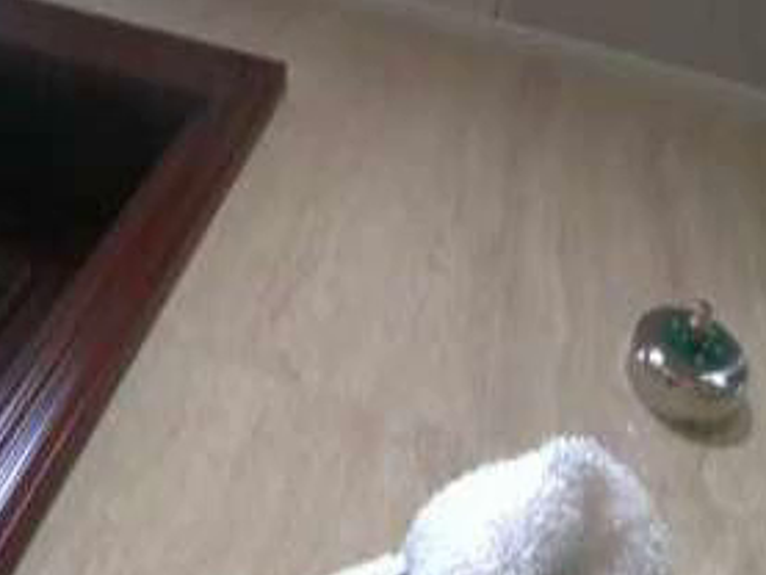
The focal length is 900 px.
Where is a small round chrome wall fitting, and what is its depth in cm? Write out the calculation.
Position in the image: (689, 360)
Edges: (632, 378), (746, 357)
Size in the image = √((746 - 632)² + (378 - 357)²) = 116 px
Physical size ≈ 8.4 cm
Depth = focal length × physical size / size in the image = 900 × 8.4 / 116 = 65.2 cm
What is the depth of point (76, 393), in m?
0.566
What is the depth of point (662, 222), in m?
0.835
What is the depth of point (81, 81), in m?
0.853
